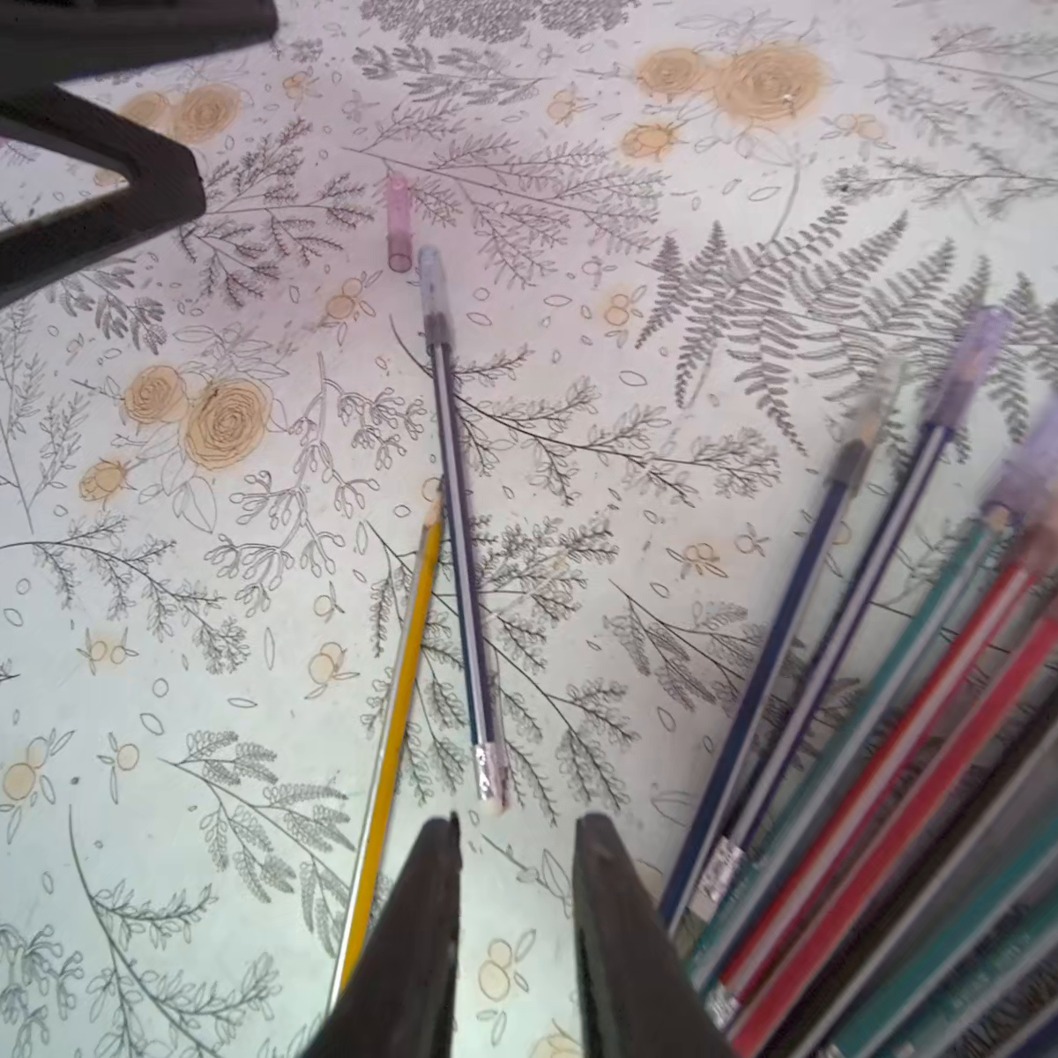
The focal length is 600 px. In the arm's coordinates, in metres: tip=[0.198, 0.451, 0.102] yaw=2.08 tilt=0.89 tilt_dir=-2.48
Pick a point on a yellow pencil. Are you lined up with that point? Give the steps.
Yellow pencil: at (390, 751)
Going straight down, the gripper lands at: (567, 834)
Gap right in the picture: about -0.056 m
Gap up in the picture: about 0.021 m
Picture right, in the arm's axes = (cos(yaw), sin(yaw)) = (cos(2.08), sin(2.08)) = (-0.487, 0.873)
Picture up, in the arm's axes = (-sin(yaw), cos(yaw)) = (-0.873, -0.487)
Move = gap right * picture right + gap up * picture up = -0.056 * (-0.487, 0.873) + 0.021 * (-0.873, -0.487) = (0.009, -0.059) m
New position = tip + move = (0.198, 0.451) + (0.009, -0.059) = (0.207, 0.392) m
Distance to move = sqrt(0.009^2 + (-0.059)^2) = 0.060 m
Lined up (within 0.02 m)? 0.060 >= 0.02, so no
